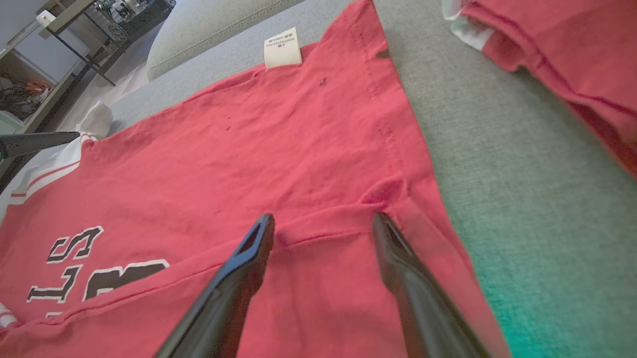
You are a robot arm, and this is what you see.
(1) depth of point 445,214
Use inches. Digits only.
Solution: 3.7
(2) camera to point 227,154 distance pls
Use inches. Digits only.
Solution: 6.1
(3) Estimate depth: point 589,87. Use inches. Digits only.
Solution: 3.1
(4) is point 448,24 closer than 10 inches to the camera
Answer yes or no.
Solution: yes
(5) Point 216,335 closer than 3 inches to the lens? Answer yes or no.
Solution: yes
